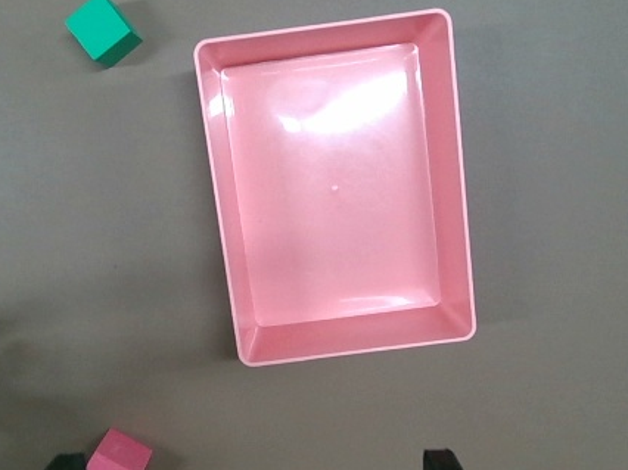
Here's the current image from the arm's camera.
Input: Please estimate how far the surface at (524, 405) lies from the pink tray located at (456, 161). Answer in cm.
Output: 32.9
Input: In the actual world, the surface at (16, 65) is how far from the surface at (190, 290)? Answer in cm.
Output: 31.5
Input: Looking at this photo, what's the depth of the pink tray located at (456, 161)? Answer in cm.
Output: 56.6
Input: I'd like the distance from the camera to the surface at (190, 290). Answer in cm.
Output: 66.2
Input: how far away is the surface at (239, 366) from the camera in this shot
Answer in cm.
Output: 67.8
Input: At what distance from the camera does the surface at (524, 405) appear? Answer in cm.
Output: 69.4
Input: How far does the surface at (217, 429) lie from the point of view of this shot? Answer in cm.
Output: 69.0
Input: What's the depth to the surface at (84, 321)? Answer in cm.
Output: 66.5
